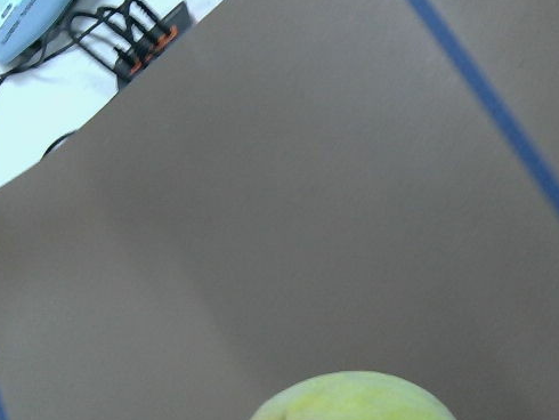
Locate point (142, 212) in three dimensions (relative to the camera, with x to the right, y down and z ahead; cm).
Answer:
(-9.8, 0.2, 38.5)

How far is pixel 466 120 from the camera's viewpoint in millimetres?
306

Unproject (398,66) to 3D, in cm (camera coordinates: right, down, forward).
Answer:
(7.4, -8.9, 32.8)

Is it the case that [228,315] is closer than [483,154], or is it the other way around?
[483,154]

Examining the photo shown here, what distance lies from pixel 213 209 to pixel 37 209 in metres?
0.158

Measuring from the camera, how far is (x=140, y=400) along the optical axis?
358 mm

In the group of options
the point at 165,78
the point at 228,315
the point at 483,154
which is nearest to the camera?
the point at 483,154

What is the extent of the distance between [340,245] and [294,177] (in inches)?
2.17

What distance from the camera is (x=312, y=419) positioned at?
14.4 cm

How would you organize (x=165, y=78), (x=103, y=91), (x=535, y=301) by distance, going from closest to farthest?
(x=535, y=301)
(x=165, y=78)
(x=103, y=91)

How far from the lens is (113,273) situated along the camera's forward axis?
0.386m

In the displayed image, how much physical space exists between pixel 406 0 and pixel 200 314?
0.796 feet

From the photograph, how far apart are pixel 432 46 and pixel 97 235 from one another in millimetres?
269

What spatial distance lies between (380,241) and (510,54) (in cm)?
13.3

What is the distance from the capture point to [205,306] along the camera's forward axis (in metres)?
0.352

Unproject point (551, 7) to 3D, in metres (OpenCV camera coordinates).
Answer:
(0.156, -0.117, 0.298)

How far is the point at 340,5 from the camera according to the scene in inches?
13.84

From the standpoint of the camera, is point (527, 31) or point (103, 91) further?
point (103, 91)

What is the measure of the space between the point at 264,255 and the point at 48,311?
180mm

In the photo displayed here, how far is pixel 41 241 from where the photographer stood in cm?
41.8

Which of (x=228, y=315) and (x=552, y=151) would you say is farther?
(x=228, y=315)

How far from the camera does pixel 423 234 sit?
30.4 cm

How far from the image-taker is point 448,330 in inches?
11.37
